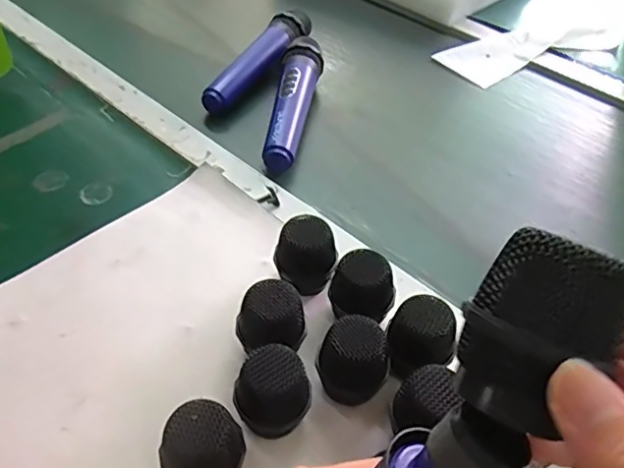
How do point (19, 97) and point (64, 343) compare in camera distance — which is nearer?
point (64, 343)

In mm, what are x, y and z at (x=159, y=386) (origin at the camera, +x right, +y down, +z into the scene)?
(-107, 107, 393)

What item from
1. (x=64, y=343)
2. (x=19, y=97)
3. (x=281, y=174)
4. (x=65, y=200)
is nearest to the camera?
(x=64, y=343)

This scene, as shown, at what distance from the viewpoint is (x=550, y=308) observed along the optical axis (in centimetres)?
16.7

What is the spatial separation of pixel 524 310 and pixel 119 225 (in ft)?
1.301

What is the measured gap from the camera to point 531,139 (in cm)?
63.5

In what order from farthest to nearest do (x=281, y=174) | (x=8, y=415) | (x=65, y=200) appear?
(x=281, y=174)
(x=65, y=200)
(x=8, y=415)

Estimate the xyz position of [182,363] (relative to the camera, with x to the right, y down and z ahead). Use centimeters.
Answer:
(-9.4, 9.3, 40.6)

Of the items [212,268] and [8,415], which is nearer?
[8,415]

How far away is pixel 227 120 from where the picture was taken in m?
0.616

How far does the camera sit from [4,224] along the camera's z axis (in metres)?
0.486

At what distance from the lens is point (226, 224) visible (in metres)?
0.491

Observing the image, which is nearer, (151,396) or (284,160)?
(151,396)

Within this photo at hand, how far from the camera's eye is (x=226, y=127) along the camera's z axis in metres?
0.615

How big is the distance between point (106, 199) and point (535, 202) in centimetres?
42.1

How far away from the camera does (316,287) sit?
0.432 metres

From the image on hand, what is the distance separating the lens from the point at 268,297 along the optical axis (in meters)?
0.374

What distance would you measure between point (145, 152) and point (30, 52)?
23.3 cm

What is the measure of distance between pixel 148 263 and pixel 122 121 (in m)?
0.205

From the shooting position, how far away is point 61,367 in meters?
0.402

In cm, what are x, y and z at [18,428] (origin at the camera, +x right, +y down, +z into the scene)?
(-19.5, 12.8, 37.2)

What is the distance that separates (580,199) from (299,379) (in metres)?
0.391

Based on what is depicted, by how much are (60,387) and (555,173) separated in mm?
513
